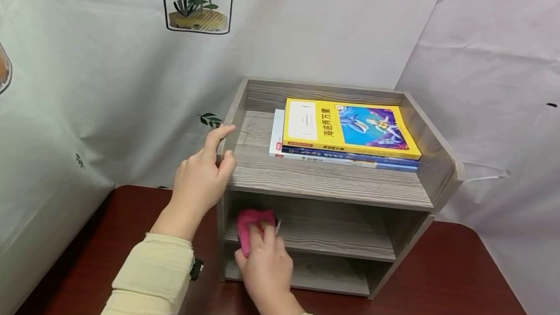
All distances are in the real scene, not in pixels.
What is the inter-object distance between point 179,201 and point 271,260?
0.17 m

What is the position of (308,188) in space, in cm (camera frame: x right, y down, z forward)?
(4.2, 5.0, 43.3)

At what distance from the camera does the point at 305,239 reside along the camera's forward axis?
0.54 m

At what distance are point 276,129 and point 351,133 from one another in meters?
0.13

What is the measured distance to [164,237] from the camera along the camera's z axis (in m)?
0.33

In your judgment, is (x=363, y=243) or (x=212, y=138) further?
(x=363, y=243)

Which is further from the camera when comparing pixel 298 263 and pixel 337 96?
pixel 298 263

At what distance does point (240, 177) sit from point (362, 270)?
1.308ft

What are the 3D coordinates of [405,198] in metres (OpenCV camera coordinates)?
(0.182, 0.065, 0.443)

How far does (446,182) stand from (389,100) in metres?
0.23

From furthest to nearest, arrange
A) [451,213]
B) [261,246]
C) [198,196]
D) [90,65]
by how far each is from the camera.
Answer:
1. [451,213]
2. [90,65]
3. [261,246]
4. [198,196]

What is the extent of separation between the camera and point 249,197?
58.3cm

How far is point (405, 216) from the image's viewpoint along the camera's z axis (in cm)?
50.0

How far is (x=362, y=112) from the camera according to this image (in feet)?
1.88

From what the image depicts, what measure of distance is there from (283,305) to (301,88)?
0.40 m

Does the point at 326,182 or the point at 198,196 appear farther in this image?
the point at 326,182

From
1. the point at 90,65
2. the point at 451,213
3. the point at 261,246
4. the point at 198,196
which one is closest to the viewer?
the point at 198,196

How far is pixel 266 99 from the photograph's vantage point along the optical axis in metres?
0.59

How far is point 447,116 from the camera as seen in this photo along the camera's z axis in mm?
614

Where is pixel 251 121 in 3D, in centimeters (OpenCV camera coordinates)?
(-5.6, -7.9, 57.7)

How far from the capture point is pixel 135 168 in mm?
756

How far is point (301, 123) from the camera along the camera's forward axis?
523 mm

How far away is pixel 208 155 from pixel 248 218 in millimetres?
189
